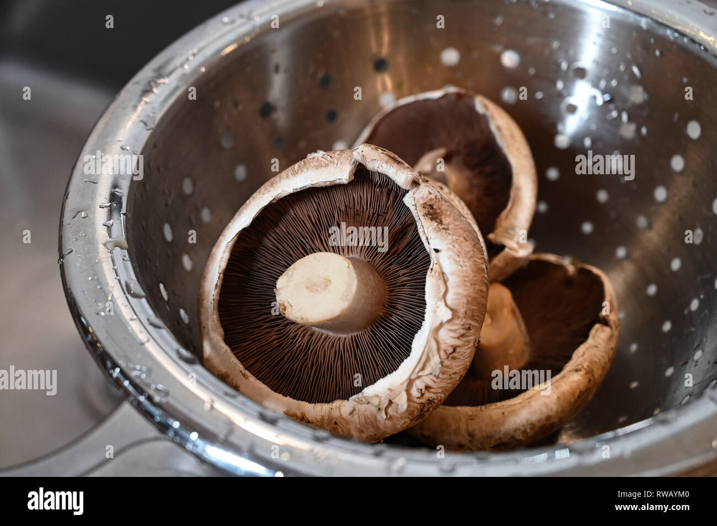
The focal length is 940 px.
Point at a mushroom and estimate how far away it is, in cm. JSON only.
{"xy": [344, 295], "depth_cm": 28.0}
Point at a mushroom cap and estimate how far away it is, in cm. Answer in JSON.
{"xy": [437, 323], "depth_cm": 26.6}
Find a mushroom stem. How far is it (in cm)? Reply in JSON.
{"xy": [331, 292], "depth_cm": 28.0}
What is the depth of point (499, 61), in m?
0.37
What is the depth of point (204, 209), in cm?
33.9
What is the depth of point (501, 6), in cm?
35.6
